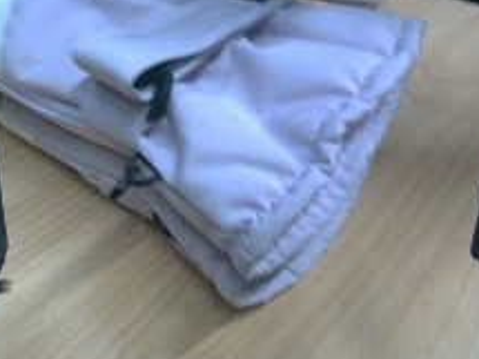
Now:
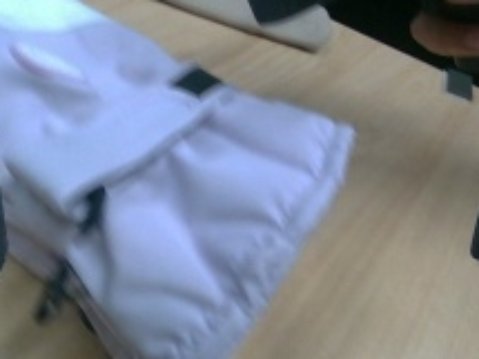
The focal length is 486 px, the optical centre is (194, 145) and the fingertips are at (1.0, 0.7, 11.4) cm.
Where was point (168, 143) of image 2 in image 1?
[230, 39]
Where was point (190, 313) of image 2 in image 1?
[267, 179]
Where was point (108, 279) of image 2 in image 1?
[179, 159]
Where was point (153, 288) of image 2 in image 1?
[226, 158]
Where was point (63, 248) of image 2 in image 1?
[132, 141]
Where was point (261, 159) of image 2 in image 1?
[329, 46]
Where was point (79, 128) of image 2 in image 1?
[142, 30]
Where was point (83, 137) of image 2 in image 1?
[147, 34]
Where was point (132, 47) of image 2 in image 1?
out of view
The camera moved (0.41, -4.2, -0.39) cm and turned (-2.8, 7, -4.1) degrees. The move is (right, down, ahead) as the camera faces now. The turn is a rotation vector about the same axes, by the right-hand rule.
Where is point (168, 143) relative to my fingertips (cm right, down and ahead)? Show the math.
In image 1: (230, 39)
Lens distortion: small
With the camera's turn undone = (230, 39) rotated by (2.8, -7, 4.1) degrees = (179, 15)
Parallax in y = 15 - 143 = -128 px
Pixels from centre = 15 - 145 = -130 px
Depth = (focal length · move down - pixels from centre · move ahead) / parallax = (486 · (-4.2) - (-130) · (-0.39)) / (-128) = (-2041.2 - 50.7) / (-128) = -2091.9 / (-128) = 16.3 cm
Right of the camera = (x - centre x) · depth / focal length = (168 - 194) · 16.3 / 486 = -0.9 cm
Down from the camera = (y - centre y) · depth / focal length = (143 - 145) · 16.3 / 486 = -0.1 cm
From the fingertips = (right, down, depth) - fingertips = (-0.9, -0.1, 16.3) - (1.0, 0.7, 11.4) = (-1.9, -0.8, 4.9) cm
Would the fingertips close on that exact spot? no
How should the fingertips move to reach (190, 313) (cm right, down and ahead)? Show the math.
In image 1: (267, 179)
Lens distortion: small
With the camera's turn undone = (267, 179) rotated by (2.8, -7, 4.1) degrees = (205, 158)
Parallax in y = 158 - 313 = -155 px
Pixels from centre = 158 - 145 = 13 px
Depth = (focal length · move down - pixels from centre · move ahead) / parallax = (486 · (-4.2) - 13 · (-0.39)) / (-155) = (-2041.2 - (-5.07)) / (-155) = -2036.13 / (-155) = 13.1 cm
Right of the camera = (x - centre x) · depth / focal length = (190 - 194) · 13.1 / 486 = -0.1 cm
Down from the camera = (y - centre y) · depth / focal length = (313 - 145) · 13.1 / 486 = 4.5 cm
From the fingertips = (right, down, depth) - fingertips = (-0.1, 4.5, 13.1) - (1.0, 0.7, 11.4) = (-1.1, 3.8, 1.7) cm
Would the fingertips close on that exact spot? no
